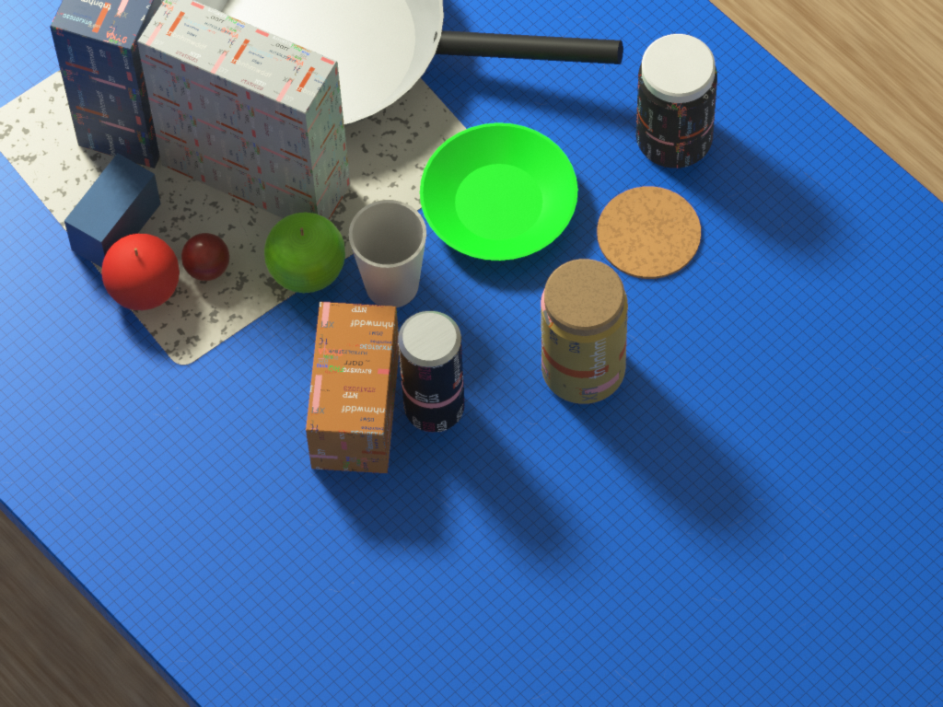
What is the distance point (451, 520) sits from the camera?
9.933ft

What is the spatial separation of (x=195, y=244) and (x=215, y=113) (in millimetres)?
127

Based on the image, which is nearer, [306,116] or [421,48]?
[306,116]

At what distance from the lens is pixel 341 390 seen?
300.0 cm

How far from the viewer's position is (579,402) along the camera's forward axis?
3.068 metres

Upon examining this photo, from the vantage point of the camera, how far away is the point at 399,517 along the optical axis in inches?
119.29

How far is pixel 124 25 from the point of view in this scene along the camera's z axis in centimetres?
302.3

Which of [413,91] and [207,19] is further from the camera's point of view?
[413,91]

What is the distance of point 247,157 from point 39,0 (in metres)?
0.317

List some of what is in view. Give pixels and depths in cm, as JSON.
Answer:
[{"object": "can", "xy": [432, 371], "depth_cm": 295.7}, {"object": "ball", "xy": [205, 257], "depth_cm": 310.4}]

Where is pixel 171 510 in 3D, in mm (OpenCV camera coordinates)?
(-258, 135, 3038)

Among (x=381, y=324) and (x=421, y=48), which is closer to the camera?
(x=381, y=324)

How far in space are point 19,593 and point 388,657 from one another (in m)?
0.869

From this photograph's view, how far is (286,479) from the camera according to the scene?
3049mm

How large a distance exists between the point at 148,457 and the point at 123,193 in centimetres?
24.1

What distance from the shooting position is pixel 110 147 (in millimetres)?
3186

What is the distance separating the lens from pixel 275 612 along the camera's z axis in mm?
2992

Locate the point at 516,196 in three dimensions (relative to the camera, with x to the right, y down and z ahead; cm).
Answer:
(4.0, -14.1, 316.6)
